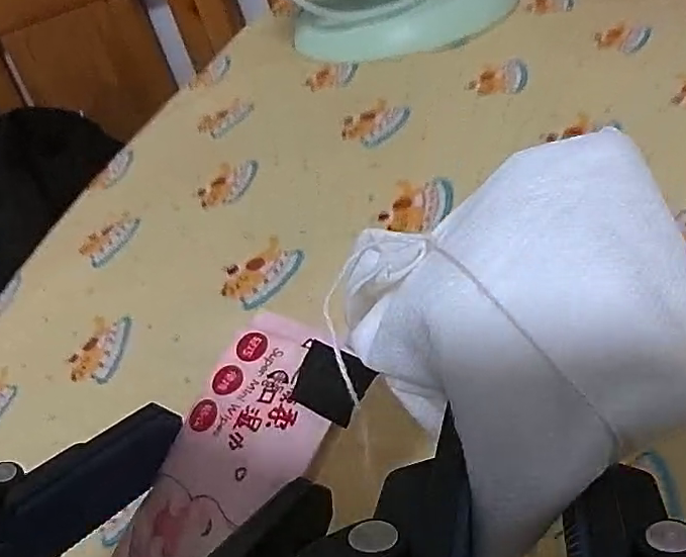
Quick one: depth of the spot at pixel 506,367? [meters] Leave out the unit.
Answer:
0.097
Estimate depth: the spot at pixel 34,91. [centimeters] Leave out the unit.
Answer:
101.3
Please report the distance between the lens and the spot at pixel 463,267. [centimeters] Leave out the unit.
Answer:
11.1
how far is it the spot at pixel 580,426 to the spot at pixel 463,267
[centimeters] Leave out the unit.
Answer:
3.6
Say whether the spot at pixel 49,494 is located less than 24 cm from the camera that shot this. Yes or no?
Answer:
yes
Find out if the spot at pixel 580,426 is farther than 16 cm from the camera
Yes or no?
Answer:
no
